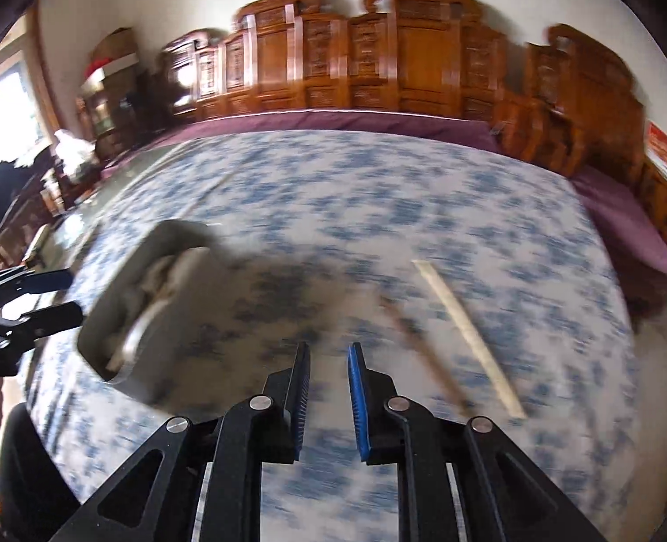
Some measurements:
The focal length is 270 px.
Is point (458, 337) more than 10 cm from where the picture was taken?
Yep.
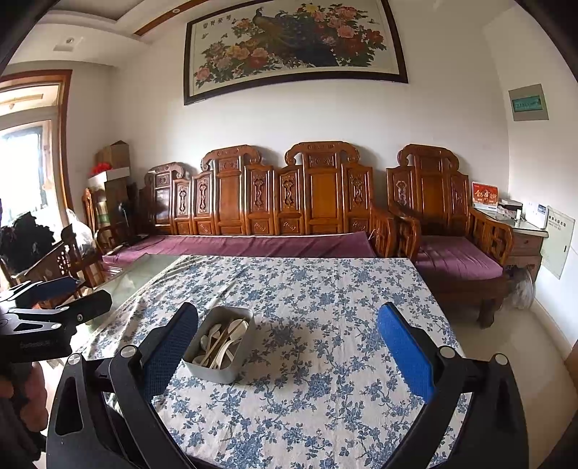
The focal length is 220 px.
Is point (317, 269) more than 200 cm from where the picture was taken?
Nope.
